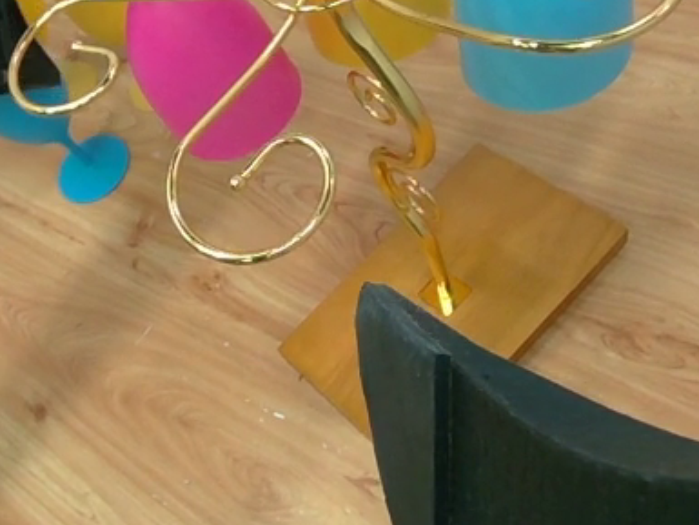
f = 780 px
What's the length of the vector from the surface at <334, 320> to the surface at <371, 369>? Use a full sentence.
The actual distance between the surface at <334, 320> and the surface at <371, 369> is close to 41.5 centimetres.
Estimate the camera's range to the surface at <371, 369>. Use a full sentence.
The camera sees the surface at <371, 369> at a depth of 14.3 centimetres.
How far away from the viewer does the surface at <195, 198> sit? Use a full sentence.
The surface at <195, 198> has a depth from the camera of 65.3 centimetres.
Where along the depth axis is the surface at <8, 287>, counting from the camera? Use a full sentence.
The z-distance from the camera to the surface at <8, 287> is 65.4 centimetres.
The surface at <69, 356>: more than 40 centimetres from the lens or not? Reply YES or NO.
YES.
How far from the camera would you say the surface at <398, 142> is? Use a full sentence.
The surface at <398, 142> is at a depth of 63.4 centimetres.
